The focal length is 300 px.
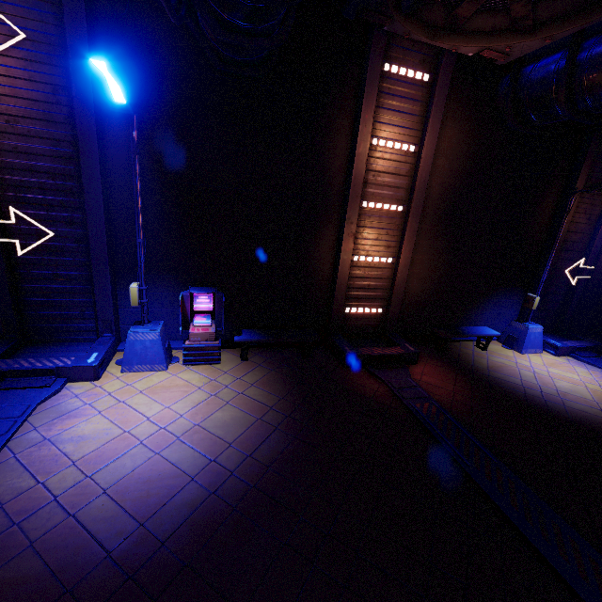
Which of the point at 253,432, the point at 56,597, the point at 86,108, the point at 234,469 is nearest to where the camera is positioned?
the point at 56,597

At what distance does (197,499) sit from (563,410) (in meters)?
9.08

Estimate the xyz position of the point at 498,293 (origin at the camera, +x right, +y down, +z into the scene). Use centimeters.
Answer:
(779, -28, 1191)

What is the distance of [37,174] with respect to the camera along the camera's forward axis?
6.81 metres

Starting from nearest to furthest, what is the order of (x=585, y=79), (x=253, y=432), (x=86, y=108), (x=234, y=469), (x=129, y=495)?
(x=129, y=495), (x=234, y=469), (x=253, y=432), (x=86, y=108), (x=585, y=79)

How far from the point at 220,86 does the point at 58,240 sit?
5.44 meters

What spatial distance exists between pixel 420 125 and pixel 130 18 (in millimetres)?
7589

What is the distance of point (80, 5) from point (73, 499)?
8.94 m

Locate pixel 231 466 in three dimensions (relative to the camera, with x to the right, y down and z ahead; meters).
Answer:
(-1.19, 2.85, 5.19)

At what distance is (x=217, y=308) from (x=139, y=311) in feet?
7.83

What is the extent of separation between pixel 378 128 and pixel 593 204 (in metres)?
9.50

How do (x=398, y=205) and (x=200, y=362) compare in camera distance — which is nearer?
(x=200, y=362)

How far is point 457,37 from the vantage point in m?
6.95

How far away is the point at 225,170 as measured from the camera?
795 centimetres

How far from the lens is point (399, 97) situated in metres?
8.34

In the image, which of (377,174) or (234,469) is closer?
(234,469)

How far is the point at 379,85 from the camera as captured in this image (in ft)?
26.6

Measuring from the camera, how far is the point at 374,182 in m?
8.93

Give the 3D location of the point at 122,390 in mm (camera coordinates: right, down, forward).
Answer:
(-4007, 2019, 6766)

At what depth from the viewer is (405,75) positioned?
26.8ft

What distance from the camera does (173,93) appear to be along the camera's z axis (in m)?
7.13

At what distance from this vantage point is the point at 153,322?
792cm
